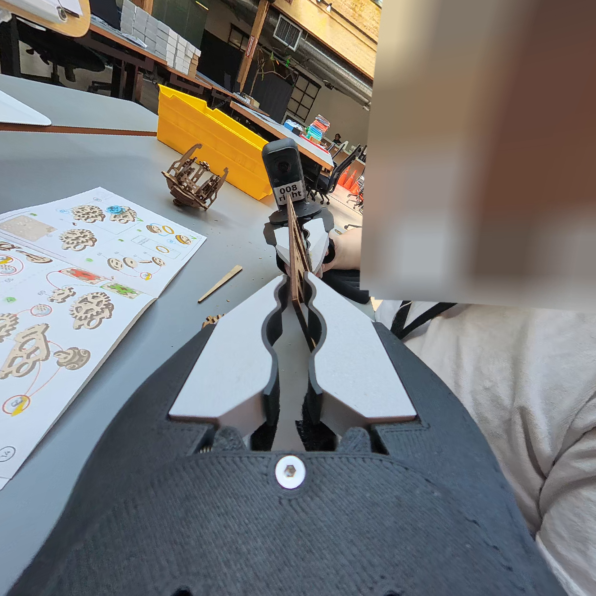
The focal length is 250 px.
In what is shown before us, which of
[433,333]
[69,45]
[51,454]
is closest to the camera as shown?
[51,454]

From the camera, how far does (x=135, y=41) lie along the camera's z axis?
2.08m

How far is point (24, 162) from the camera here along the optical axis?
28.7cm

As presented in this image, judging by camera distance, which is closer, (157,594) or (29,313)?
(157,594)

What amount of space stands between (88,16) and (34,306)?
0.47 metres

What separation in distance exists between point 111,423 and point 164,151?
0.64m

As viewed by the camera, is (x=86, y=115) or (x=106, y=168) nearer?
(x=106, y=168)

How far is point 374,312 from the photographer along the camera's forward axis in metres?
0.47

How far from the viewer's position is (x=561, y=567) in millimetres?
165

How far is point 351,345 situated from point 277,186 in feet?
0.99

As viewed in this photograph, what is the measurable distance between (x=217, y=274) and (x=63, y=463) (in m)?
0.22

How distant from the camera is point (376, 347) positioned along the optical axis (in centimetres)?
8.4

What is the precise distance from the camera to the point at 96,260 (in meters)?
0.23

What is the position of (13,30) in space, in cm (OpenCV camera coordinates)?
(-172.7, -162.5, 152.0)

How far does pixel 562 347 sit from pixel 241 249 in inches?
15.15

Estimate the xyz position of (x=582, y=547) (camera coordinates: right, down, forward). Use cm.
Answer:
(18.3, 16.0, 16.1)

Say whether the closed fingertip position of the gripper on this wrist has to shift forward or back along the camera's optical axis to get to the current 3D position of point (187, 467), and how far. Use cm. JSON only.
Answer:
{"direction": "back", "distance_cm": 10.2}

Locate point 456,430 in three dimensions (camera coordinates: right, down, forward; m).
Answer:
(0.039, 0.032, 0.061)

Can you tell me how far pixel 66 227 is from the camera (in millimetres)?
242

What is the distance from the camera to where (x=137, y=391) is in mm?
71

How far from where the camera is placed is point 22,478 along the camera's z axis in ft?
0.39

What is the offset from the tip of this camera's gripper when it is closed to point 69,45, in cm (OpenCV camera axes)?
(-176.9, -194.8, 178.8)

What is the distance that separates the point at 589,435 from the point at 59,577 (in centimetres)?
29.5

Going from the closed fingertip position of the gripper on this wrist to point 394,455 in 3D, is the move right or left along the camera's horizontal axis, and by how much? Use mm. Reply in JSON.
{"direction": "right", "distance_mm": 22}

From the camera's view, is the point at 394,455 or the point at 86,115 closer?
the point at 394,455

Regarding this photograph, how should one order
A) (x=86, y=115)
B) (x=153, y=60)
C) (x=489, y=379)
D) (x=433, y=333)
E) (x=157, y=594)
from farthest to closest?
(x=153, y=60)
(x=86, y=115)
(x=433, y=333)
(x=489, y=379)
(x=157, y=594)

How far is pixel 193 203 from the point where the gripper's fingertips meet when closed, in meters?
0.32
